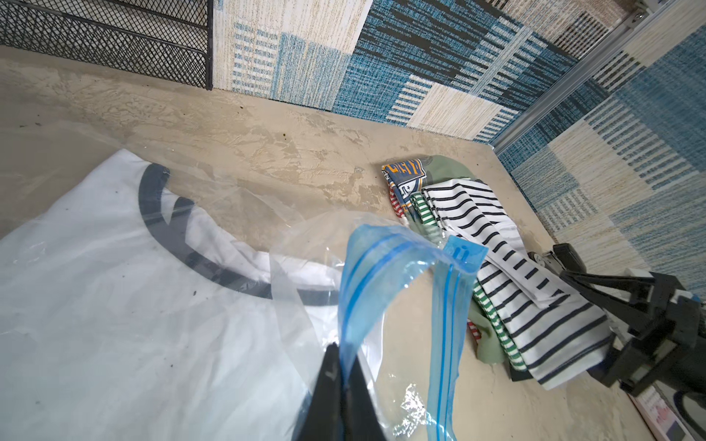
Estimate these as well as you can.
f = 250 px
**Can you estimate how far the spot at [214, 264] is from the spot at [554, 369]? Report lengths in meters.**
0.426 meters.

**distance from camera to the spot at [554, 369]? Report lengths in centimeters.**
30.8 centimeters.

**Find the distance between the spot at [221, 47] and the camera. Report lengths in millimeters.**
373 millimeters.

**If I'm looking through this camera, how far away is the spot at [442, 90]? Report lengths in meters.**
0.561 meters.

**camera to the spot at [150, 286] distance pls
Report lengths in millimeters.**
228 millimeters.

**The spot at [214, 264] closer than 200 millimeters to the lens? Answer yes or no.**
No.

